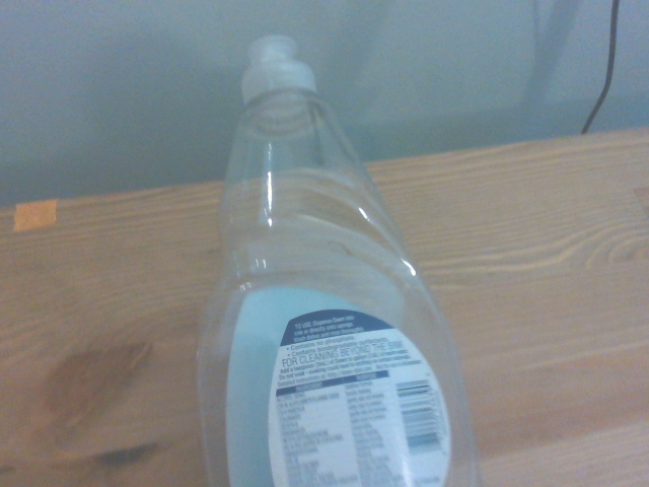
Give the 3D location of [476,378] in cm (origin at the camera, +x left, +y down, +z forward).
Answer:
(-7.5, 6.2, 29.7)

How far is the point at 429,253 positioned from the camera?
0.332 metres

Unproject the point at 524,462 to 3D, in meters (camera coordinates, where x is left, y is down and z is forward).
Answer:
(-0.092, 0.095, 0.279)

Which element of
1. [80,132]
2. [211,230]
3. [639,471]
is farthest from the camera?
[80,132]

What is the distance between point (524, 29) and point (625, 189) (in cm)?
18.7

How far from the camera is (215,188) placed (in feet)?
1.128

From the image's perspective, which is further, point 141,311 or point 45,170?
point 45,170

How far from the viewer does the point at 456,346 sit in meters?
0.303

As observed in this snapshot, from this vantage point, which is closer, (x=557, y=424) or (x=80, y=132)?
(x=557, y=424)

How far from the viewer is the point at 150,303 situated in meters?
0.305

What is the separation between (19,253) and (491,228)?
0.818ft

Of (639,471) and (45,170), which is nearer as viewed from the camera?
(639,471)

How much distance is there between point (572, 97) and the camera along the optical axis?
562 mm

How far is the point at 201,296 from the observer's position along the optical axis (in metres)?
0.310

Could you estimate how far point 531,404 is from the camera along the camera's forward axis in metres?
0.293

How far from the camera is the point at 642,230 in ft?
1.149

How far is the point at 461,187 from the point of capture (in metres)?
0.356

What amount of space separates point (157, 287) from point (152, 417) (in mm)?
65

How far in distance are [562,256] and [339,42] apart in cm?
23.3

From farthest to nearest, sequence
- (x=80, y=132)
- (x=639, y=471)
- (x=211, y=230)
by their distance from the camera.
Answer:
(x=80, y=132)
(x=211, y=230)
(x=639, y=471)

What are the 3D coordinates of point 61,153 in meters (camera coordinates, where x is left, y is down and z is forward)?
(0.207, -0.077, 0.492)

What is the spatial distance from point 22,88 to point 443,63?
317 millimetres

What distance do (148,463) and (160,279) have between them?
0.294 ft
